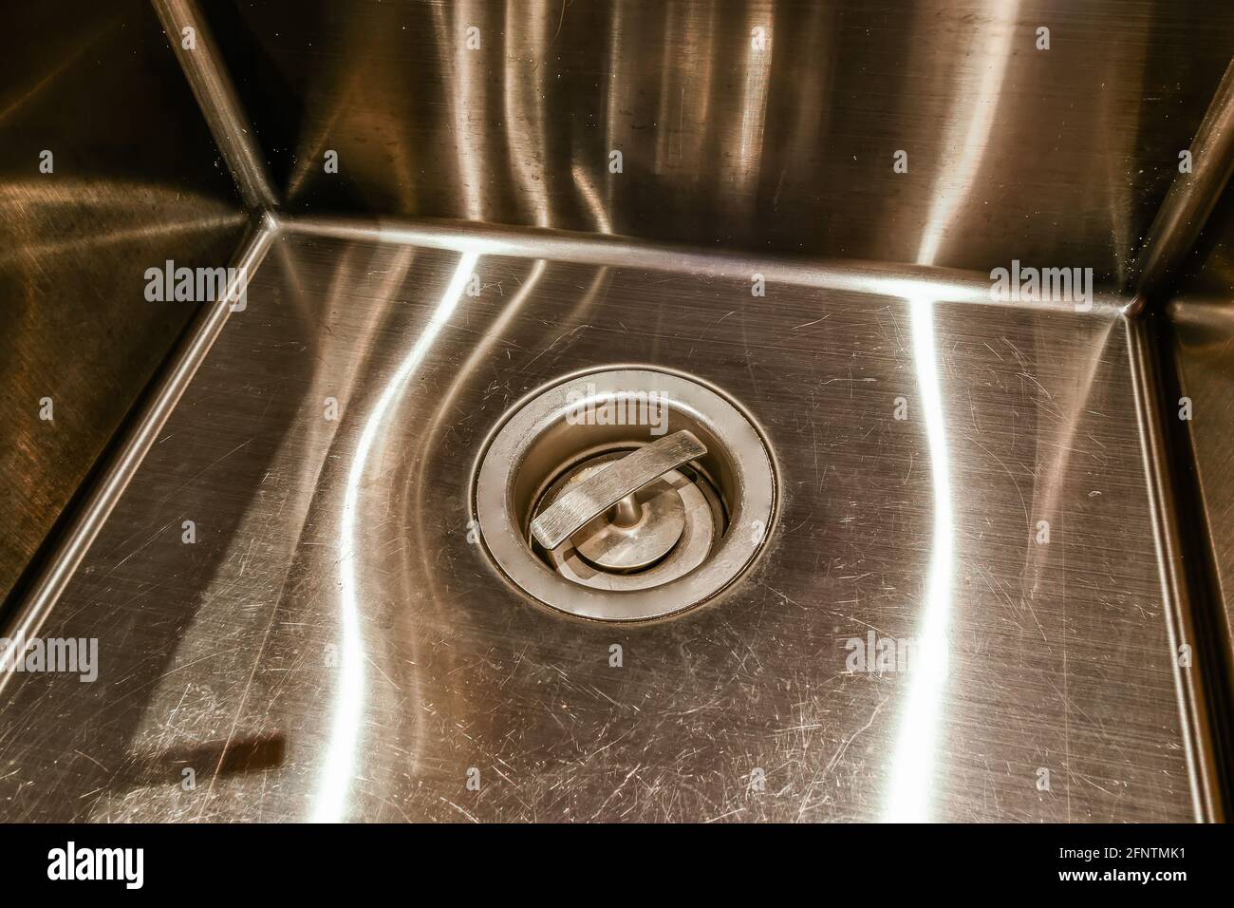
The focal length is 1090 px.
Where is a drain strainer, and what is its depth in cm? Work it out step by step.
Location: (624, 493)
Opposite edges: (473, 503), (774, 483)
Apparent size = sqrt((774 - 473)^2 + (503 - 483)^2) = 302 px
Real size: about 11.3 cm
Distance = focal length * real size / apparent size = 1090 * 11.3 / 302 = 40.8 cm
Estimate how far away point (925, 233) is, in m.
0.428
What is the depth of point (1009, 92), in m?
0.379
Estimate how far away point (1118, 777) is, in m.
0.338
